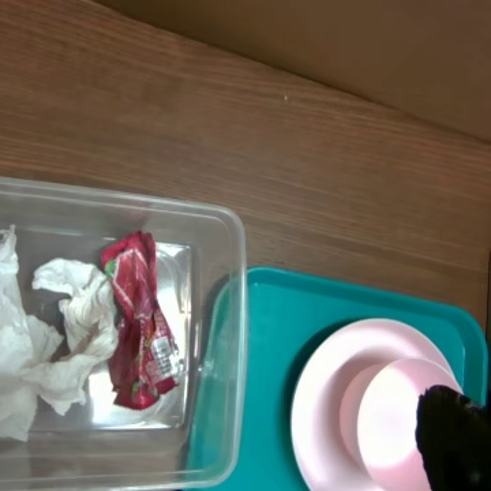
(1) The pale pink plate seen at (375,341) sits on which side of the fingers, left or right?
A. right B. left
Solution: A
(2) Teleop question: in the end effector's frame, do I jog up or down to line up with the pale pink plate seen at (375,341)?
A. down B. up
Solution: A
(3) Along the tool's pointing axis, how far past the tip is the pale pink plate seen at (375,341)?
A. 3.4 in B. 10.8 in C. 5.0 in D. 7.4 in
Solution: B
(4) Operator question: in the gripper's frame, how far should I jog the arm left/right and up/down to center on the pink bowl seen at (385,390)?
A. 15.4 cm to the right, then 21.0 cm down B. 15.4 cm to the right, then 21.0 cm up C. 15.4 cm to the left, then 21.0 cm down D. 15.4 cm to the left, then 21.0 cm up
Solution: A
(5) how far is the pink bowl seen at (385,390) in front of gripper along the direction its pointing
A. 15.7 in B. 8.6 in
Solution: B
